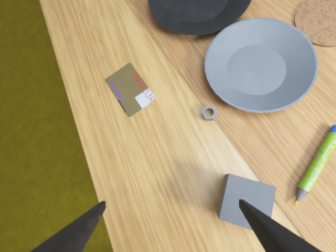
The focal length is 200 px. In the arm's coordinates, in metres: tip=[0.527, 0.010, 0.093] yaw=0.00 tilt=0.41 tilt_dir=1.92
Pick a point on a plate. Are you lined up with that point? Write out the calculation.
Plate: at (261, 65)
Spot straight below the gripper: (188, 191)
Offset right in the image ≈ 0.116 m
Offset up in the image ≈ 0.179 m
Image right, in the arm's axes = (cos(yaw), sin(yaw)) = (cos(0.00), sin(0.00)) = (1.000, 0.000)
Image up, in the arm's axes = (-sin(yaw), cos(yaw)) = (0.000, 1.000)
Move = offset right × image right + offset up × image up = 0.116 × (1.000, 0.000) + 0.179 × (0.000, 1.000) = (0.116, 0.179) m
New position = tip + move = (0.527, 0.010) + (0.116, 0.179) = (0.643, 0.189) m
Distance to move = √(0.116² + 0.179²) = 0.213 m
Lined up (within 0.02 m)? 0.213 ≥ 0.02, so no
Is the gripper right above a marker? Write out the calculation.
Marker: at (317, 164)
Spot straight below the gripper: (188, 191)
Offset right in the image ≈ 0.159 m
Offset up in the image ≈ 0.031 m
Image right, in the arm's axes = (cos(yaw), sin(yaw)) = (cos(0.00), sin(0.00)) = (1.000, 0.000)
Image up, in the arm's axes = (-sin(yaw), cos(yaw)) = (0.000, 1.000)
Move = offset right × image right + offset up × image up = 0.159 × (1.000, 0.000) + 0.031 × (0.000, 1.000) = (0.159, 0.031) m
New position = tip + move = (0.527, 0.010) + (0.159, 0.031) = (0.686, 0.041) m
Distance to move = √(0.159² + 0.031²) = 0.162 m
Lined up (within 0.02 m)? 0.162 ≥ 0.02, so no
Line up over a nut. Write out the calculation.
Nut: at (210, 109)
Spot straight below the gripper: (188, 191)
Offset right in the image ≈ 0.036 m
Offset up in the image ≈ 0.115 m
Image right, in the arm's axes = (cos(yaw), sin(yaw)) = (cos(0.00), sin(0.00)) = (1.000, 0.000)
Image up, in the arm's axes = (-sin(yaw), cos(yaw)) = (0.000, 1.000)
Move = offset right × image right + offset up × image up = 0.036 × (1.000, 0.000) + 0.115 × (0.000, 1.000) = (0.036, 0.115) m
New position = tip + move = (0.527, 0.010) + (0.036, 0.115) = (0.563, 0.125) m
Distance to move = √(0.036² + 0.115²) = 0.121 m
Lined up before moving (within 0.02 m)? 0.121 ≥ 0.02, so no
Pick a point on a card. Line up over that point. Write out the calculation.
Card: at (129, 90)
Spot straight below the gripper: (188, 191)
Offset right in the image ≈ -0.091 m
Offset up in the image ≈ 0.160 m
Image right, in the arm's axes = (cos(yaw), sin(yaw)) = (cos(0.00), sin(0.00)) = (1.000, 0.000)
Image up, in the arm's axes = (-sin(yaw), cos(yaw)) = (0.000, 1.000)
Move = offset right × image right + offset up × image up = -0.091 × (1.000, 0.000) + 0.160 × (0.000, 1.000) = (-0.091, 0.160) m
New position = tip + move = (0.527, 0.010) + (-0.091, 0.160) = (0.436, 0.170) m
Distance to move = √((-0.091)² + 0.160²) = 0.184 m
Lined up before moving (within 0.02 m)? 0.184 ≥ 0.02, so no
